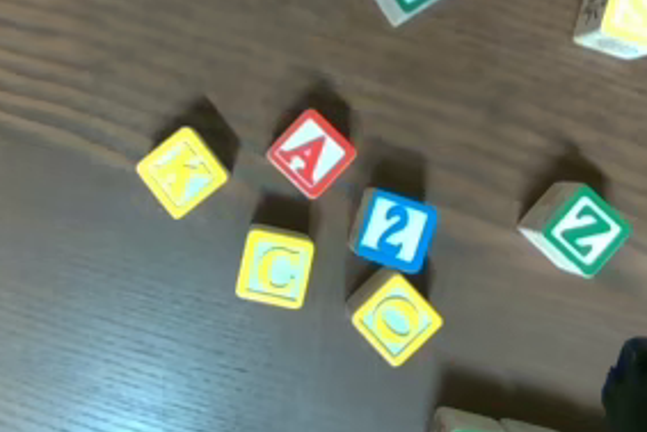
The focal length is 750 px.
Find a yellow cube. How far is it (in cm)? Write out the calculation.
Location: (181, 172)
Edge pixels: (160, 144), (202, 198)
Apparent size = √((202 − 160)² + (198 − 144)²) = 68 px
True size ≈ 3.0 cm
Distance = focal length × true size / apparent size = 750 × 3.0 / 68 = 33.1 cm
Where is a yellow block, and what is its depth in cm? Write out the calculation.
Location: (277, 252)
Edge pixels: (269, 301), (282, 232)
Apparent size = √((282 − 269)² + (301 − 232)²) = 70 px
True size ≈ 3.1 cm
Distance = focal length × true size / apparent size = 750 × 3.1 / 70 = 33.2 cm
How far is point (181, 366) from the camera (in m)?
0.352
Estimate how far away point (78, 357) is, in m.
0.353
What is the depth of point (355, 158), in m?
0.355
